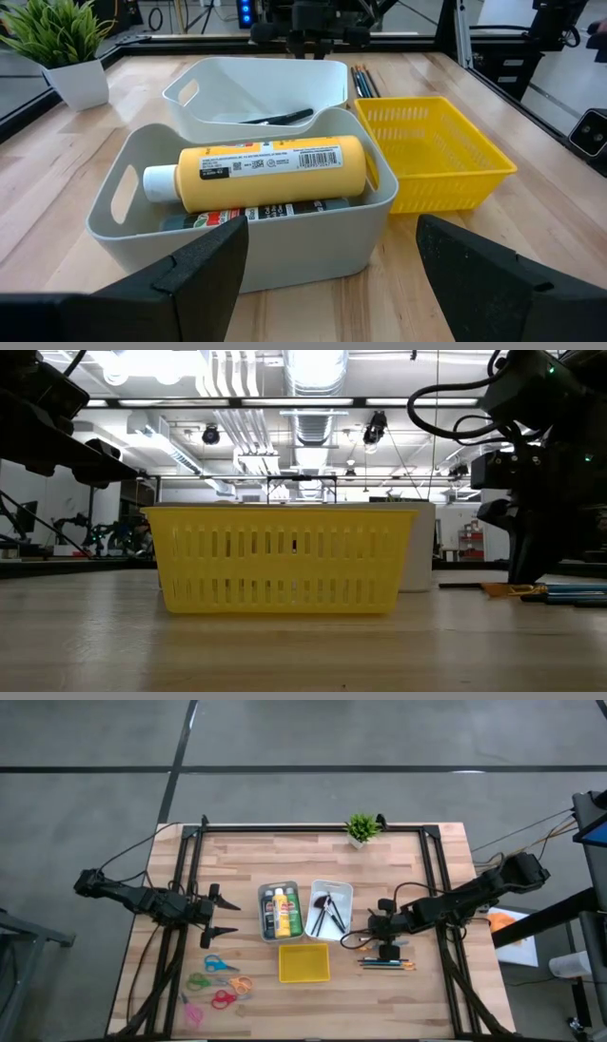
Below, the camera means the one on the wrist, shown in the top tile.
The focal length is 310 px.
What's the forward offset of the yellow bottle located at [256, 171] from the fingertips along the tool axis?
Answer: 11.2 centimetres
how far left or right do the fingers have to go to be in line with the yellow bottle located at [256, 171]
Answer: 4.6 centimetres left
